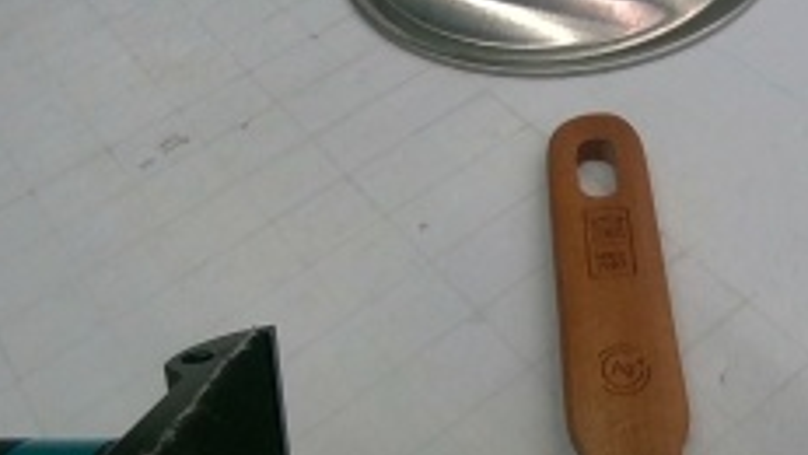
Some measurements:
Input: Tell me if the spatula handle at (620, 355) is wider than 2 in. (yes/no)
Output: No
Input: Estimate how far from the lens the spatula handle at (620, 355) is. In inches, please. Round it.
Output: ~6 in
